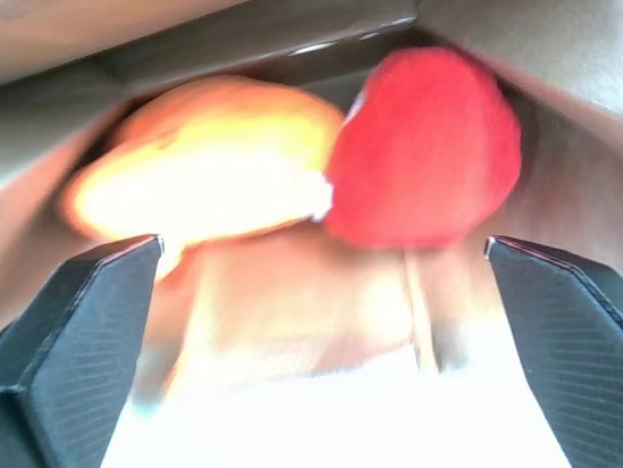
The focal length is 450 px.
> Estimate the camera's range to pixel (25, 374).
2.2 in
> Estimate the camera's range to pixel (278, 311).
6.4 in
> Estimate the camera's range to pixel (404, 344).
5.7 in
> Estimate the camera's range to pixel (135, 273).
3.5 in
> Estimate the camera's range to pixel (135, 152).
6.4 in
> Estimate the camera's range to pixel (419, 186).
5.6 in
